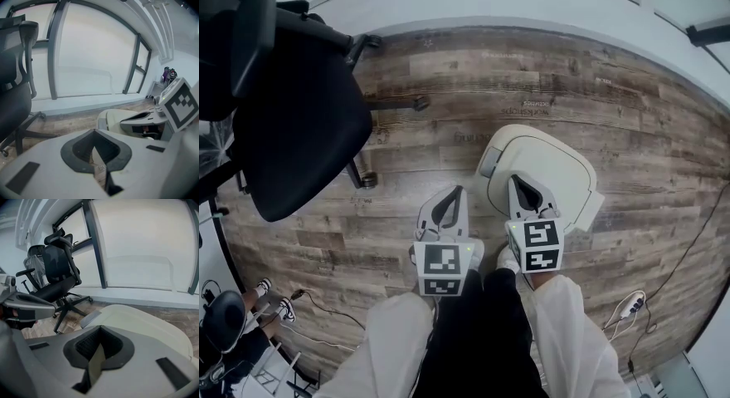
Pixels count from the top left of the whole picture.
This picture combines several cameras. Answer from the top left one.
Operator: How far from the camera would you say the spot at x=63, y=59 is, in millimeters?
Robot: Maybe 636 millimeters.
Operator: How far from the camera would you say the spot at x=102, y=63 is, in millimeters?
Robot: Maybe 949 millimeters.
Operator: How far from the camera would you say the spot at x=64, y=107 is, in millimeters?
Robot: Maybe 670 millimeters.
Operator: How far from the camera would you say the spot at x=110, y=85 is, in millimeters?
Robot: Maybe 1287 millimeters.
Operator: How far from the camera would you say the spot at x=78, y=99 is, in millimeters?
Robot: Maybe 916 millimeters.
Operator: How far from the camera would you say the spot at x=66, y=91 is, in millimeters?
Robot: Maybe 884 millimeters.
